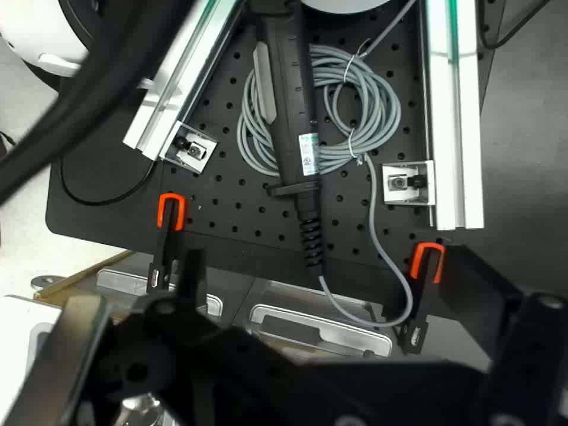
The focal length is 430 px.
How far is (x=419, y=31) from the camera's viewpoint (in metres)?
0.411

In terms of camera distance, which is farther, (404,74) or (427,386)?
(404,74)

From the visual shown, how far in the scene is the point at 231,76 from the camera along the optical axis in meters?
0.444

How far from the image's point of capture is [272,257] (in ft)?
1.508

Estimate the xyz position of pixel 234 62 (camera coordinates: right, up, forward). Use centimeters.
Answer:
(-5.2, 15.5, 44.3)

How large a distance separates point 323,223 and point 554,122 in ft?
0.770

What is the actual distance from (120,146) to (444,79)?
0.335 m

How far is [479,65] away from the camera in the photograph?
421 millimetres

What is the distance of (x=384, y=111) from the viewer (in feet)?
1.398

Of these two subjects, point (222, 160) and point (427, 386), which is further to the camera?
point (222, 160)

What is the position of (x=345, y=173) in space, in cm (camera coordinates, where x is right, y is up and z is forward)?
(6.1, 4.0, 44.4)

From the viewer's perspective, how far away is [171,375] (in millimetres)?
104

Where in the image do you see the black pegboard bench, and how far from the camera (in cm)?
(228, 202), 45.7 cm

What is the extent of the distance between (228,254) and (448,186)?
0.751 feet

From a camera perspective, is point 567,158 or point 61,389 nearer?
point 61,389

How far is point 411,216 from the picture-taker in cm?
43.5

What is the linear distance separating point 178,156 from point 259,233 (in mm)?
118

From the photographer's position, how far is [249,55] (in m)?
0.441
